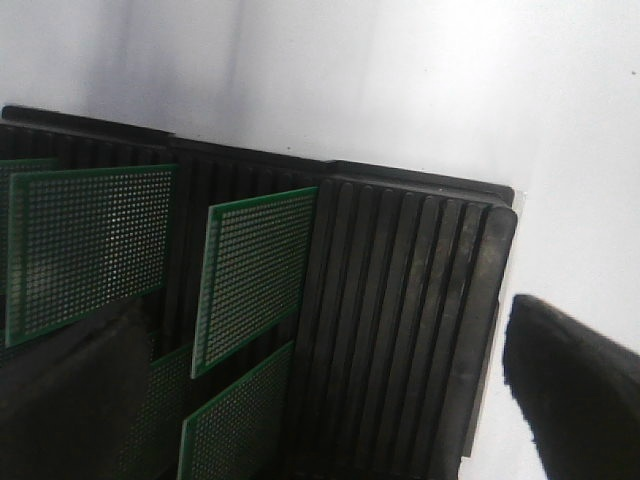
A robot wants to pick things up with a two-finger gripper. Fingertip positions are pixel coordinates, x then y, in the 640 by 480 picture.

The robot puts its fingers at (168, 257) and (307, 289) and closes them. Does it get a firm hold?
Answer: Yes

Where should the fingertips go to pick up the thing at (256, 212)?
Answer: [[163, 260], [312, 290]]

